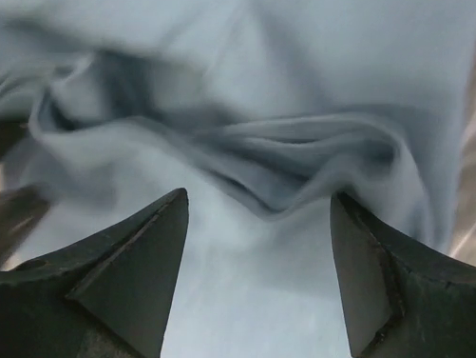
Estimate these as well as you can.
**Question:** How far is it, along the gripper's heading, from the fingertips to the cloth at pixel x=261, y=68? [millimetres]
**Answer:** 28 millimetres.

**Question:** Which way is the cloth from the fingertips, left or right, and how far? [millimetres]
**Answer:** 2 millimetres right.

